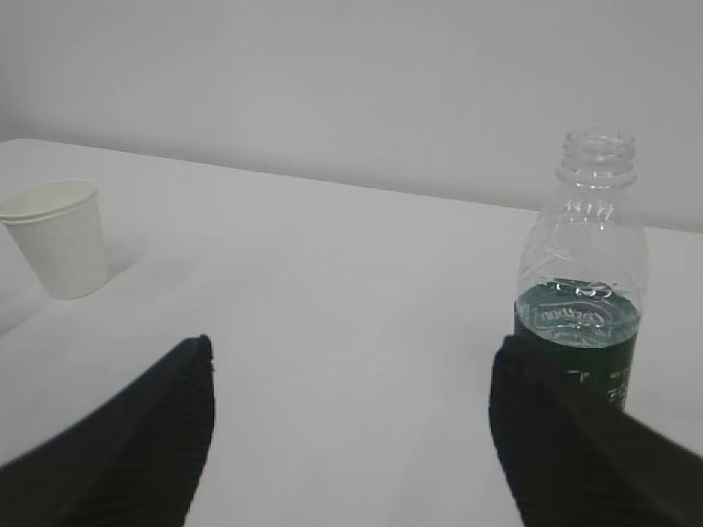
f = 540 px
Which is closer to the manipulator's fingertips, the cup @ x=56, y=239 or the bottle @ x=583, y=295?
Options: the cup | the bottle
the bottle
